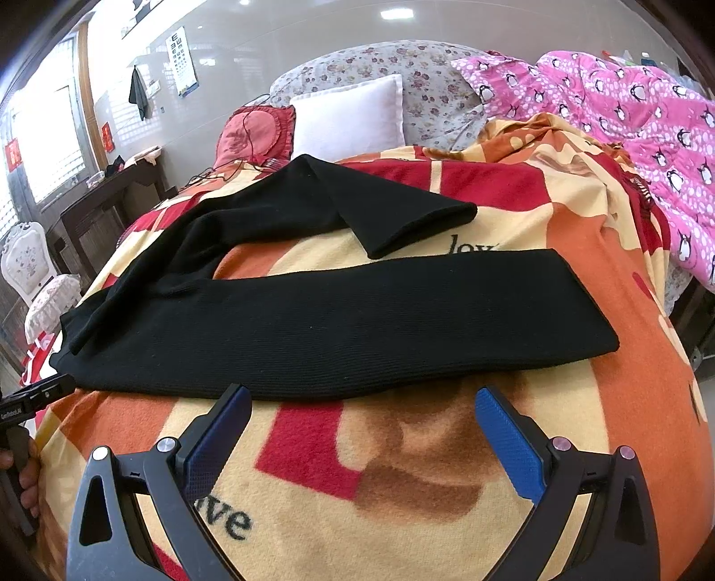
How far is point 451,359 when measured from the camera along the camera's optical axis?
133mm

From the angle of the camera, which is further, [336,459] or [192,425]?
[336,459]

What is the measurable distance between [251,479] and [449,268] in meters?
0.182

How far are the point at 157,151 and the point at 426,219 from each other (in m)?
2.088

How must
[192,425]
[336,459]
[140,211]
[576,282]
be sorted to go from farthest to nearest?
[140,211] → [576,282] → [336,459] → [192,425]

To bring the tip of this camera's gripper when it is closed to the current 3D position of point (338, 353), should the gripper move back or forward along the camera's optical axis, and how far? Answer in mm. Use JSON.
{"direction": "forward", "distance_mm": 24}

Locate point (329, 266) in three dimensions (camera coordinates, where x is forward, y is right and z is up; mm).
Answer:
(233, -29, 35)

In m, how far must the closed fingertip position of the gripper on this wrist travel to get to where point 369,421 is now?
0.021

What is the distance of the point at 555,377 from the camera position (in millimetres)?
123

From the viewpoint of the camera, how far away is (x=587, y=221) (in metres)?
0.196

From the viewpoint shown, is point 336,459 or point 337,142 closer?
point 336,459

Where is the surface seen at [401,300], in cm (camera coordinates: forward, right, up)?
(17.4, 2.4, 0.4)

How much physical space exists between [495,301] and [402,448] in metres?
0.103

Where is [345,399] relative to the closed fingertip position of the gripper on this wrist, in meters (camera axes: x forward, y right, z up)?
(0.012, -0.010, -0.013)

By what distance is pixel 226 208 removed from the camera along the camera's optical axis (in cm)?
30.1

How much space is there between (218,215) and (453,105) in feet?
2.775

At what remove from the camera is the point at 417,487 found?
10.2 centimetres

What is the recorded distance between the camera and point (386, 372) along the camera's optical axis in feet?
0.446

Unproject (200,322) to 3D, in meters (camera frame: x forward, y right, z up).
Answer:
(0.193, -0.129, -0.012)

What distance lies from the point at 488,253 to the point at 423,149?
52.1 cm

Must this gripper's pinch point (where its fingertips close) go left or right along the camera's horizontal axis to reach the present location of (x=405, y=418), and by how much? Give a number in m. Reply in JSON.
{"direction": "right", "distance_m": 0.021}

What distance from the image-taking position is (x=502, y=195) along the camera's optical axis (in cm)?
24.0

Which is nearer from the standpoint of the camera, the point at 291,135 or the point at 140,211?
the point at 291,135

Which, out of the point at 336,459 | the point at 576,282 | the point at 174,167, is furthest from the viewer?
the point at 174,167

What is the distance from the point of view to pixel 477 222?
0.235m

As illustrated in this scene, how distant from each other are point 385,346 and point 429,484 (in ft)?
0.251

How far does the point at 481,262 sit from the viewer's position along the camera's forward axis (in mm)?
184
